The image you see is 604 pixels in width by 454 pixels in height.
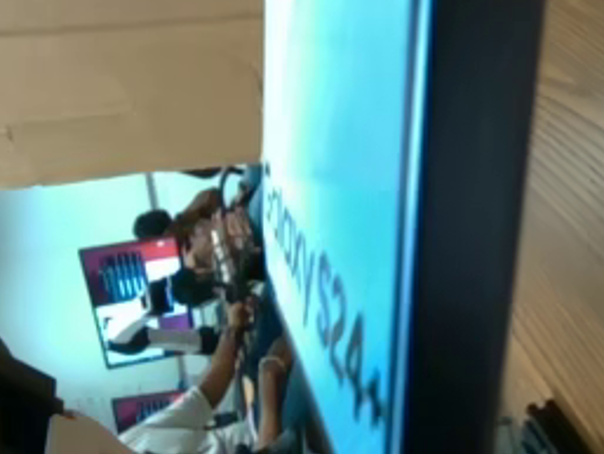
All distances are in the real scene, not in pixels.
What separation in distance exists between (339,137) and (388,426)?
0.027 meters

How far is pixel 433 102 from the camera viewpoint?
0.045 m

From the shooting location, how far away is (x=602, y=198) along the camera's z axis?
1.283ft

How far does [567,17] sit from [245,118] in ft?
1.427

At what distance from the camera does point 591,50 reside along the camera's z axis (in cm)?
38.5

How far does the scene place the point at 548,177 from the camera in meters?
0.444

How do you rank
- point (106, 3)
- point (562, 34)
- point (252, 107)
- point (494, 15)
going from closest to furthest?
point (494, 15) < point (562, 34) < point (106, 3) < point (252, 107)

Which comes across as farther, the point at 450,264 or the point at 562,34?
the point at 562,34

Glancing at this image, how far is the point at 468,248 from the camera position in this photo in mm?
47

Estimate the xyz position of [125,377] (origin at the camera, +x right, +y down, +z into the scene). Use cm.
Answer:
(-86.6, 74.9, 381.0)

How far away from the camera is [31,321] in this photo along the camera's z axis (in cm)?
377.1

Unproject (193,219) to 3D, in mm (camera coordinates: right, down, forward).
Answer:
(-494, -28, 3597)

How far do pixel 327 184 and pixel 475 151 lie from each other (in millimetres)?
28

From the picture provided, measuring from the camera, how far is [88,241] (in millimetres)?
3729

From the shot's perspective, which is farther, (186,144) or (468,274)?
(186,144)

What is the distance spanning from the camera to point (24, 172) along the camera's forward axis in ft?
2.531

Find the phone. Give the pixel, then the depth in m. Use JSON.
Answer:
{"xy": [360, 182], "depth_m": 0.059}

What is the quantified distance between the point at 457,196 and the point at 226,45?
73.7cm
